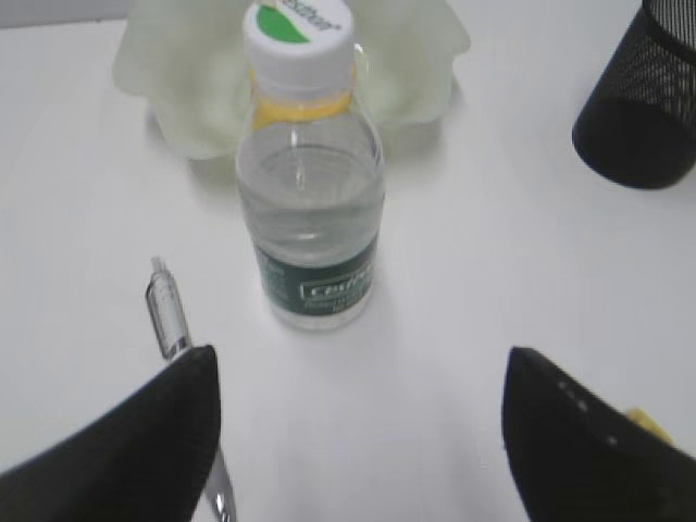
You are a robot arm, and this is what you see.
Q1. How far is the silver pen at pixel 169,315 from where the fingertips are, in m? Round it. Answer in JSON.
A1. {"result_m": 0.18}

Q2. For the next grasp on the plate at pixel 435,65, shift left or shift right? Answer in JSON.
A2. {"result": "right"}

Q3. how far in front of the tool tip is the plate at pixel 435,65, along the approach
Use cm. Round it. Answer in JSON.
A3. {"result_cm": 26}

